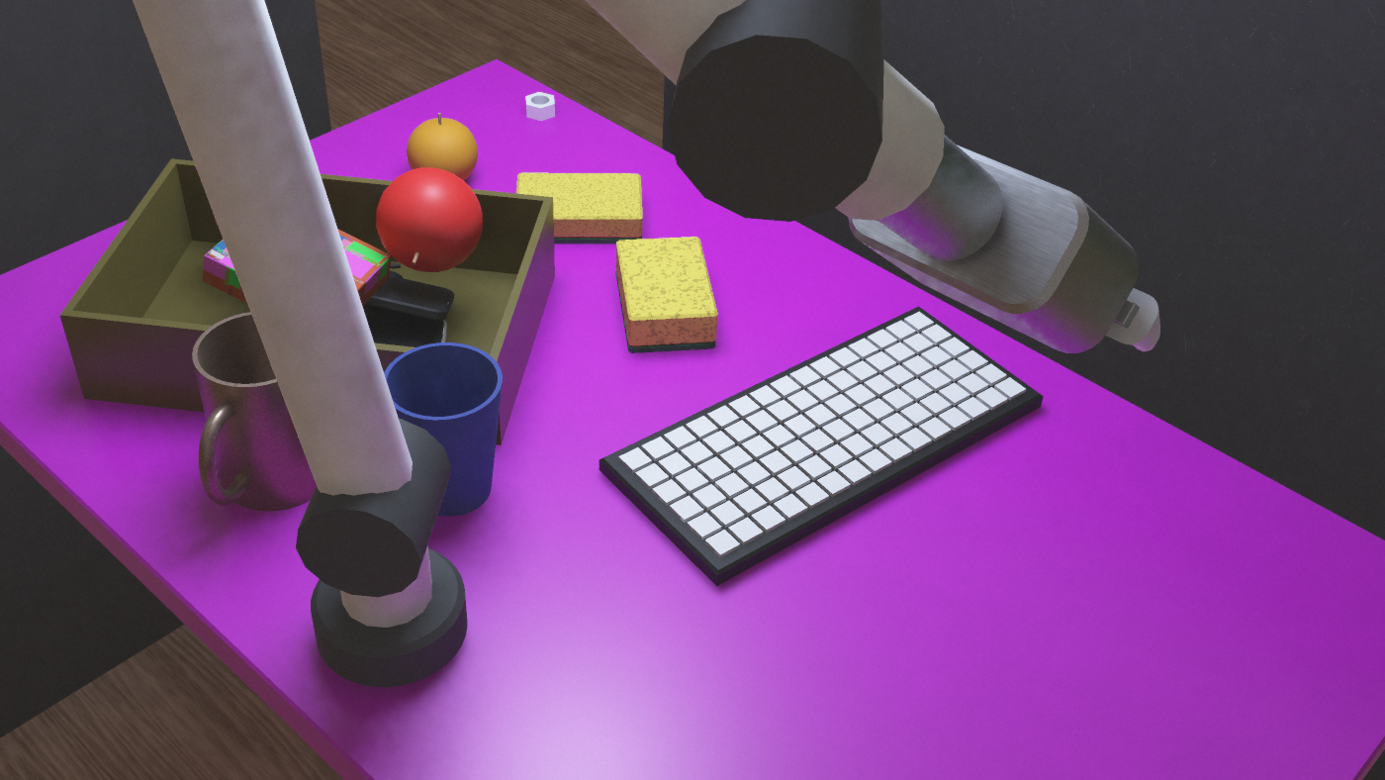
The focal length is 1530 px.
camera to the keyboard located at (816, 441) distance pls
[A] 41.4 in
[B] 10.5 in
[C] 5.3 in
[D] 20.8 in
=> [A] 41.4 in
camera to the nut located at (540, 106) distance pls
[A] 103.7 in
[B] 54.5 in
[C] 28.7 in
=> [B] 54.5 in
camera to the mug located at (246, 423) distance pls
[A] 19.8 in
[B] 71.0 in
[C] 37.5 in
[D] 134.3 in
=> [C] 37.5 in
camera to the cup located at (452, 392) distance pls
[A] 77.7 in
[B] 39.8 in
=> [B] 39.8 in
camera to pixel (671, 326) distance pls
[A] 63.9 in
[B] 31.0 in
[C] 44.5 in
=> [C] 44.5 in
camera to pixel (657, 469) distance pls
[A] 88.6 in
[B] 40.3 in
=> [B] 40.3 in
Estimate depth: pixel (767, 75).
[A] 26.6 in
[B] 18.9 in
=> [B] 18.9 in
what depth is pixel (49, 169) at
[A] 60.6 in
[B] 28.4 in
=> [A] 60.6 in
